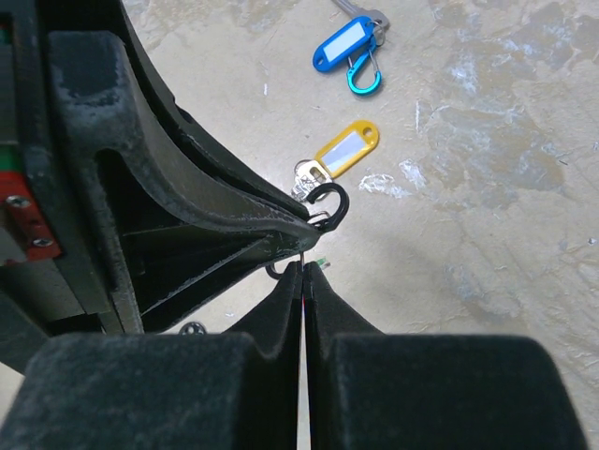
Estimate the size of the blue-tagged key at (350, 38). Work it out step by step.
Actual span ≈ 4.8 cm
Opposite edges: (314, 68), (372, 21)
Span in pixels = √((372 - 314)² + (68 - 21)²) = 75 px
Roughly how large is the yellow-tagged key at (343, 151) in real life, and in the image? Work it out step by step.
Actual span ≈ 4.3 cm
Opposite edges: (325, 167), (374, 126)
Span in pixels = √((374 - 325)² + (167 - 126)²) = 64 px
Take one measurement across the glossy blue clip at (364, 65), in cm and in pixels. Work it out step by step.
Actual span ≈ 1.9 cm
Opposite edges: (349, 68), (377, 64)
Span in pixels = √((377 - 349)² + (68 - 64)²) = 28 px
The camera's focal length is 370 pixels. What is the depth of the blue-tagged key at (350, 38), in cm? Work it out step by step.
Depth = focal length × actual span / span in pixels = 370 × 4.8 / 75 = 23.7 cm
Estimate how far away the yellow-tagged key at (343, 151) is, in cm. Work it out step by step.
Depth = focal length × actual span / span in pixels = 370 × 4.3 / 64 = 24.9 cm
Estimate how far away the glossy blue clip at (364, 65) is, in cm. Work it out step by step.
Depth = focal length × actual span / span in pixels = 370 × 1.9 / 28 = 25.1 cm
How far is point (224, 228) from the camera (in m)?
0.097
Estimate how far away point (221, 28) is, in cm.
29.9
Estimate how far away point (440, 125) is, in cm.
23.3
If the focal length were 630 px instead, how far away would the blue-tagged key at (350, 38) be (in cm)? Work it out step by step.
Depth = focal length × actual span / span in pixels = 630 × 4.8 / 75 = 40.3 cm
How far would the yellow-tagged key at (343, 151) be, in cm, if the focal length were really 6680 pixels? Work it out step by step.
Depth = focal length × actual span / span in pixels = 6680 × 4.3 / 64 = 448.8 cm
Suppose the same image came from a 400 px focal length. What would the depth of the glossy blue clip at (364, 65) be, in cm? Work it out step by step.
Depth = focal length × actual span / span in pixels = 400 × 1.9 / 28 = 27.1 cm
